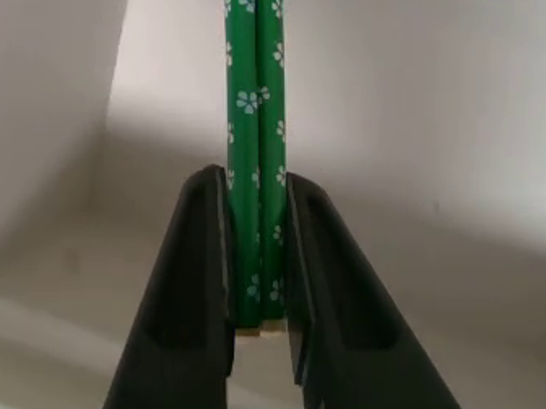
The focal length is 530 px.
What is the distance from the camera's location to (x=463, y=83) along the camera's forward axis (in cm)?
27.4

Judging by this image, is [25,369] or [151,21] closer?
[25,369]

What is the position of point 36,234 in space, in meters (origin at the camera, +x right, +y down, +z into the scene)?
(-0.123, 0.016, 0.265)

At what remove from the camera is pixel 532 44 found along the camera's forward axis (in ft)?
0.862

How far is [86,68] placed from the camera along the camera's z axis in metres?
0.263

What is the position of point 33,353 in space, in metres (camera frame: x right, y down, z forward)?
(-0.096, 0.060, 0.203)

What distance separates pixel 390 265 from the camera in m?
0.315

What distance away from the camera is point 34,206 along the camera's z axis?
0.254 m

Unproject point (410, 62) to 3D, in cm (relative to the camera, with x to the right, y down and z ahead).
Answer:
(6.8, -7.1, 27.4)

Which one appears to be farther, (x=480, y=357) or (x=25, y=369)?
(x=480, y=357)

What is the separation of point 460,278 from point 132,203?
198mm

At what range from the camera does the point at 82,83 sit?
0.263m

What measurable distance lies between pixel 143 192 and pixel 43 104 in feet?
0.338

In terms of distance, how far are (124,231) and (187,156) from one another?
0.058 metres

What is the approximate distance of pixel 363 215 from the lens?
309mm

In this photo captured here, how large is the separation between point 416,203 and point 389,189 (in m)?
0.017

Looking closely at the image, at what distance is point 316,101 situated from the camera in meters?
0.289

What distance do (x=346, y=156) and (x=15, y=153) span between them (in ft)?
0.560

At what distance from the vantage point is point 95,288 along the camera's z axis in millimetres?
243

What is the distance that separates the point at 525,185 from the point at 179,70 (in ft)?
0.635
